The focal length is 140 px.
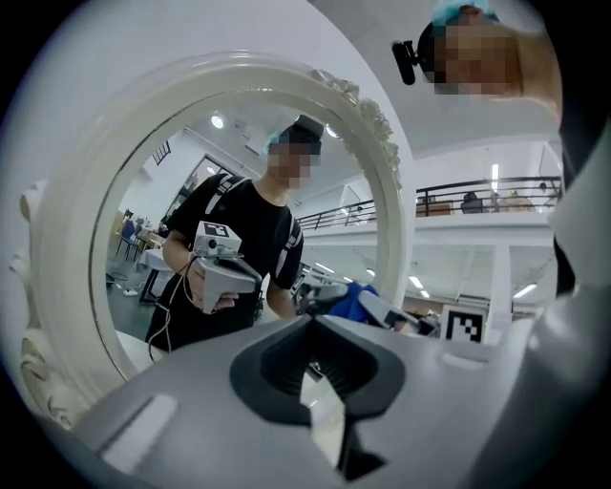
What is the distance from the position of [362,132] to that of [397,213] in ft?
0.66

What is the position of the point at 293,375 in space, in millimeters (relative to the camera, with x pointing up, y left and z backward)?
(-94, 12, -81)

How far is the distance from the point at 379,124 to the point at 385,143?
4.3cm

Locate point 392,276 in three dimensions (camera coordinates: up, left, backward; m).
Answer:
(-0.079, -0.203, -0.320)

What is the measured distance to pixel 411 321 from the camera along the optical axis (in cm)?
14.3

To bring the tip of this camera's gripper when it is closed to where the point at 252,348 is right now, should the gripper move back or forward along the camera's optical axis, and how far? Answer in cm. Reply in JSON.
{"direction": "back", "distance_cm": 5.1}

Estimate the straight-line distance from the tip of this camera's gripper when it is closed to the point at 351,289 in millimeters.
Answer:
146

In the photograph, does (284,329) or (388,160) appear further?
(388,160)

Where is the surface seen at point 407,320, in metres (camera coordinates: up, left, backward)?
(-0.095, -0.121, -0.148)

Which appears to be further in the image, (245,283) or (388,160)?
(388,160)

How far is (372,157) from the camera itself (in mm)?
284

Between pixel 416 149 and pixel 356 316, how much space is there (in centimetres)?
457.6

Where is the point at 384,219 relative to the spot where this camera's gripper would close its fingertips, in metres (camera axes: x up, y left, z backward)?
(0.117, -0.178, -0.226)

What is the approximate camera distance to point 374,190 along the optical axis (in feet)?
1.07

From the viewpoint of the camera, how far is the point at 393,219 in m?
0.32

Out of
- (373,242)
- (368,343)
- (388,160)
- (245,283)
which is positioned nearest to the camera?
(368,343)

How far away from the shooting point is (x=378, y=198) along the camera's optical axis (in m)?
0.33

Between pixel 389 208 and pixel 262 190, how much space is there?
0.38 metres

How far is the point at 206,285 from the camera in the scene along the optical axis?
16.9 centimetres

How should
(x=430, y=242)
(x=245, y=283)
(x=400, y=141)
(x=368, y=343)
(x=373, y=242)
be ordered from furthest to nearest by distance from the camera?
(x=373, y=242) → (x=430, y=242) → (x=400, y=141) → (x=245, y=283) → (x=368, y=343)

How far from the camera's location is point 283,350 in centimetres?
7.2

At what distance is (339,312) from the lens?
226 millimetres

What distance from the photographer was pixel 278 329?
0.263 ft

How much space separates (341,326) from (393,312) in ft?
0.40

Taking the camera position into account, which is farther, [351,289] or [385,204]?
[385,204]

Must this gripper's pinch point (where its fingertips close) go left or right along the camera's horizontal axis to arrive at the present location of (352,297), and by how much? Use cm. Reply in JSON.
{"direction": "right", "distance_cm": 6.4}

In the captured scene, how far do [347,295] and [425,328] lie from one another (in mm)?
129
